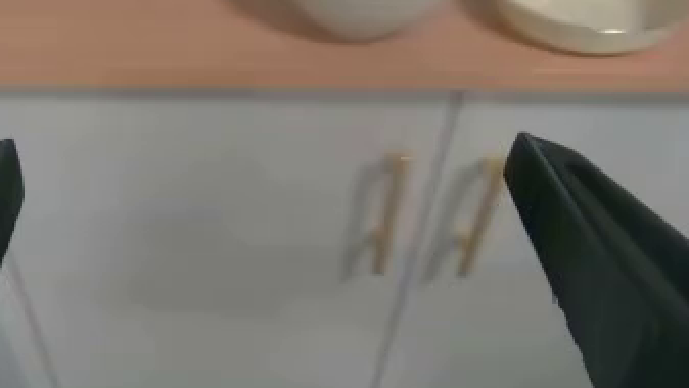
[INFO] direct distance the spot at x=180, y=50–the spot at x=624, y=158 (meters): 0.326
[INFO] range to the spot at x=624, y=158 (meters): 0.517
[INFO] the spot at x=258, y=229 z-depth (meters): 0.531
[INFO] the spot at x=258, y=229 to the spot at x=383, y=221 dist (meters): 0.099
